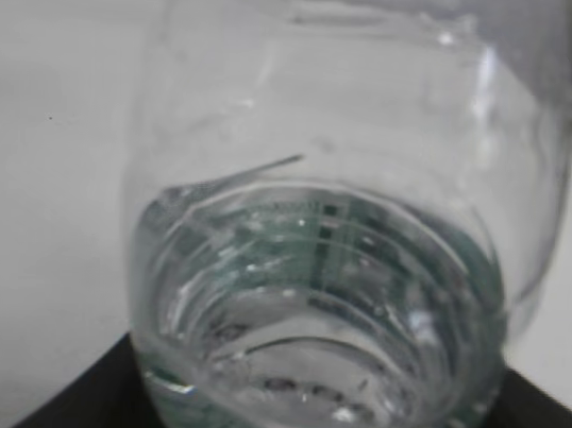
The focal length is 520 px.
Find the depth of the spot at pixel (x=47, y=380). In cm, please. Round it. 16 centimeters.
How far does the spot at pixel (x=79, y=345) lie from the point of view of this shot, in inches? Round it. 7 inches.
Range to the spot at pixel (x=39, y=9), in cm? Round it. 42 centimeters.
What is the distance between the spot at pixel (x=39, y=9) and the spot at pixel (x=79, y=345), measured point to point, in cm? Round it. 35 centimeters.
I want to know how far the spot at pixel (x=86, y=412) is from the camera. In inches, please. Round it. 3 inches.
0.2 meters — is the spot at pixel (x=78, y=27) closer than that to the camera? No.
